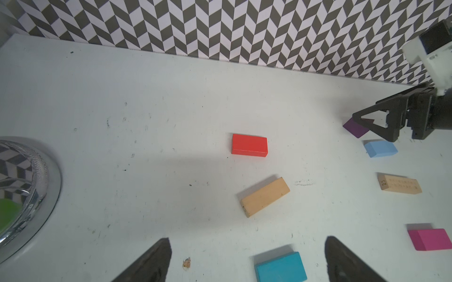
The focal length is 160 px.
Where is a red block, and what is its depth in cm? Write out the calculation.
Position in the image: (248, 145)
Edges: (232, 143), (267, 147)
Size in pixels = sqrt((267 - 232)^2 + (147 - 143)^2) = 35 px
Actual size: about 6.0 cm
Distance = focal length * actual size / size in pixels = 160 * 6.0 / 35 = 27.4 cm
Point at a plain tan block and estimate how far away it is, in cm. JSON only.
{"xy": [255, 202], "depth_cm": 22.3}
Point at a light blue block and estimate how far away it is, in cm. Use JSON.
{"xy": [283, 269], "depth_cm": 19.2}
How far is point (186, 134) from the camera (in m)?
0.268
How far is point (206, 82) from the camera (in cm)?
34.3
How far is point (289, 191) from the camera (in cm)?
23.9
